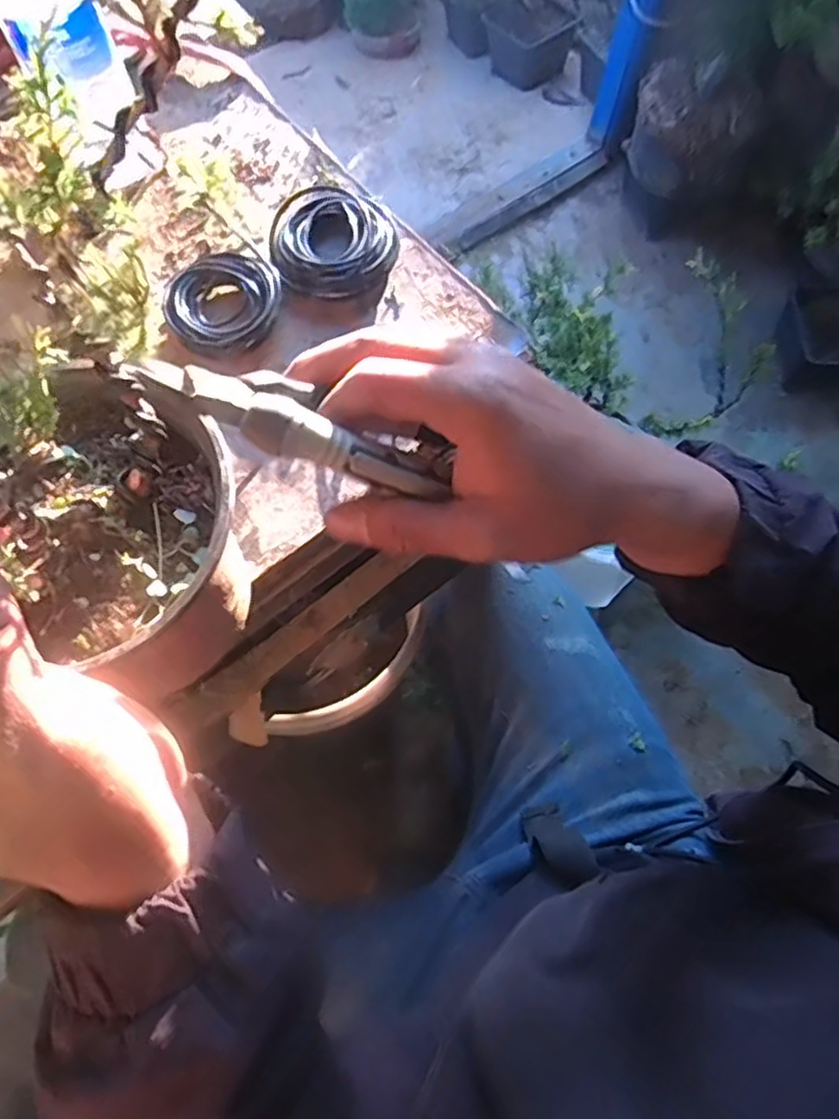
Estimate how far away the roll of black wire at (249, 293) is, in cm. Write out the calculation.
Opposite edges: (162, 302), (281, 302)
Actual size: about 8.1 cm
Size in pixels = 281 - 162 = 119 px
Focal length: about 690 px
Depth = focal length * actual size / size in pixels = 690 * 8.1 / 119 = 47.0 cm
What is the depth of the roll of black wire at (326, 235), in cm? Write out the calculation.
Opposite edges: (269, 242), (399, 242)
Actual size: about 9.3 cm
Size in pixels = 399 - 269 = 130 px
Depth = focal length * actual size / size in pixels = 690 * 9.3 / 130 = 49.4 cm
